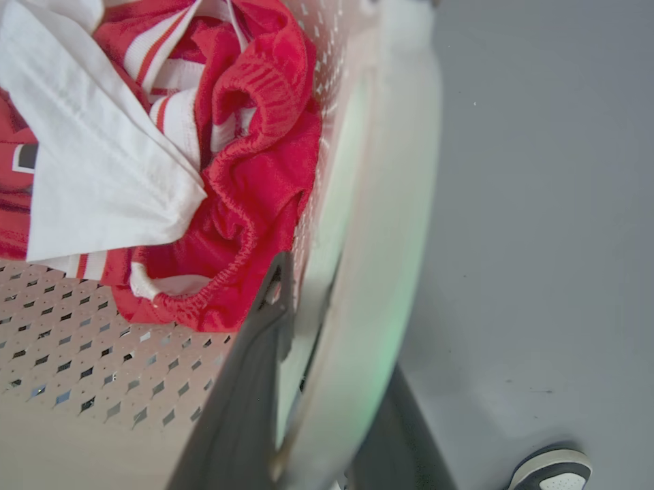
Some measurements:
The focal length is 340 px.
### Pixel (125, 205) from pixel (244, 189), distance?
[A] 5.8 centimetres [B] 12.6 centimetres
A

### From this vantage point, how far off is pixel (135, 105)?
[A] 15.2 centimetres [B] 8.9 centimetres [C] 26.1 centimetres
A

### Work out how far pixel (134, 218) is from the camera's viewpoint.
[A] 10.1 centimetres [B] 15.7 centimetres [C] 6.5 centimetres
B

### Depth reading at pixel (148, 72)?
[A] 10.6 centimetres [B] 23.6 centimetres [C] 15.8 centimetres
C

